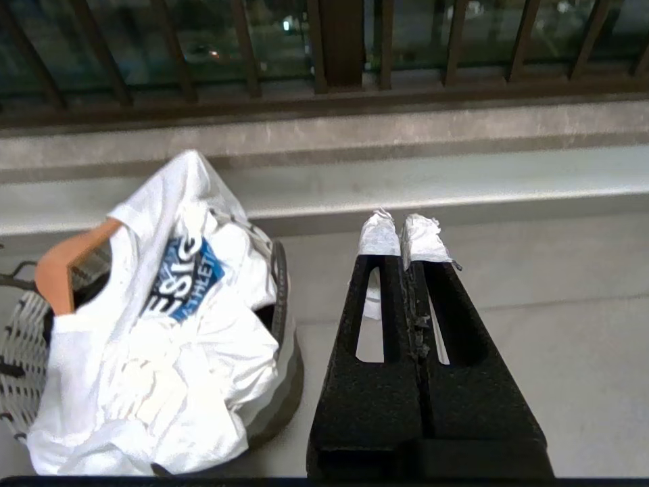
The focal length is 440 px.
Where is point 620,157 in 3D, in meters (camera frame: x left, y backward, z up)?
(-0.629, -0.868, 0.182)

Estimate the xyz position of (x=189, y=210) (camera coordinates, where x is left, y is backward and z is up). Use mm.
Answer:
(195, -658, 50)

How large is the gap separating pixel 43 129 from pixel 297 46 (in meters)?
0.532

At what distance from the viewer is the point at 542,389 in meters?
0.760

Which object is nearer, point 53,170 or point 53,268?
point 53,268

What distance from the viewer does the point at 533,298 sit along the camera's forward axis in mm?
879

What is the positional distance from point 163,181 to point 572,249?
33.70 inches

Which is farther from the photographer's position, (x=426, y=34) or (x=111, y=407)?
(x=426, y=34)

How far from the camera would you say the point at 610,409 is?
0.723 m

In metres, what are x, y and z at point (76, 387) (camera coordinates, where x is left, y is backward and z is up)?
(0.293, -0.541, -0.170)

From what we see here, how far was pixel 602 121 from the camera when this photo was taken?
80.3 cm

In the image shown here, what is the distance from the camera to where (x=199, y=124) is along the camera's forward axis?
893mm

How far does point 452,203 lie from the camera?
3.193 ft

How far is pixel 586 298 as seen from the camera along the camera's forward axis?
865mm

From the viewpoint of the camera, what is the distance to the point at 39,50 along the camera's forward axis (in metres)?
0.825

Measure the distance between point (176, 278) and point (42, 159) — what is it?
0.474m

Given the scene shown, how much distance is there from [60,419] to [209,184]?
0.373m

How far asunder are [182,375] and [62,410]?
0.533 ft

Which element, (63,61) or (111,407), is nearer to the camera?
(111,407)

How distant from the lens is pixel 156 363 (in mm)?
529

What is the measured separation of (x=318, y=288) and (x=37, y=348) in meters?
0.516
